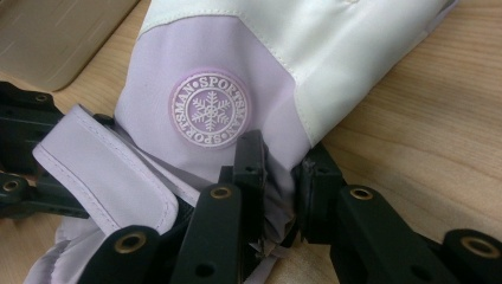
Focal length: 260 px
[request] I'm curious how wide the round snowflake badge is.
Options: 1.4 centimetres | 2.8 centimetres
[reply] 2.8 centimetres
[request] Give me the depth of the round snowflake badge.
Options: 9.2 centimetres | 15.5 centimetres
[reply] 9.2 centimetres
